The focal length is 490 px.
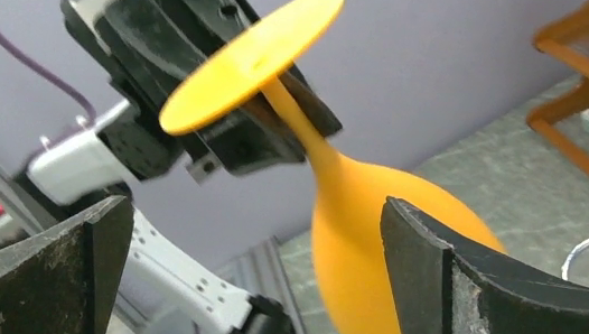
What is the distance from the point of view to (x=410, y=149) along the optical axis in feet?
3.023

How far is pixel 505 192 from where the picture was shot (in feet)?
2.537

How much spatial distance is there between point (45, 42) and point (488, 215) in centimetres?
71.2

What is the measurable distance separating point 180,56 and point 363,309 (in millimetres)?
129

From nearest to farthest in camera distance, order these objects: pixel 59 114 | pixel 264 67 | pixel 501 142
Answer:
pixel 264 67 < pixel 59 114 < pixel 501 142

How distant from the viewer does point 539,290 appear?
74 mm

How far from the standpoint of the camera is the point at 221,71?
16.7cm

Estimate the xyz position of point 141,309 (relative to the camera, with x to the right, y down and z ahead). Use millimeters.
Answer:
(-291, 269, 920)

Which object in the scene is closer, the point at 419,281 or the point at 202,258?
the point at 419,281

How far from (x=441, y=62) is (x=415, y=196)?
726mm

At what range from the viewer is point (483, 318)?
0.258ft

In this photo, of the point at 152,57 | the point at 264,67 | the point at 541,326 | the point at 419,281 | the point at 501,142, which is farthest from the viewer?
the point at 501,142

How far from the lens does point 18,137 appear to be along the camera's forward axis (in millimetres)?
737

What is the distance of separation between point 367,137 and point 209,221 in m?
0.327

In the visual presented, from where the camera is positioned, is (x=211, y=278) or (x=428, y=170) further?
(x=428, y=170)

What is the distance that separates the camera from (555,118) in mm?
825

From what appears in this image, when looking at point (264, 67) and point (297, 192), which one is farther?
point (297, 192)

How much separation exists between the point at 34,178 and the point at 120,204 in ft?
1.403

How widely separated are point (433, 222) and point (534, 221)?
2.200 ft

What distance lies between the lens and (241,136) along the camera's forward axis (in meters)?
0.215

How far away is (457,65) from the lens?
86.8cm

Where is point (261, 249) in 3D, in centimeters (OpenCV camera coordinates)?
(-6.4, 15.5, 92.7)

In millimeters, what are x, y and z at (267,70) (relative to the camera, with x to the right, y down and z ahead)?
(-8, -28, 137)
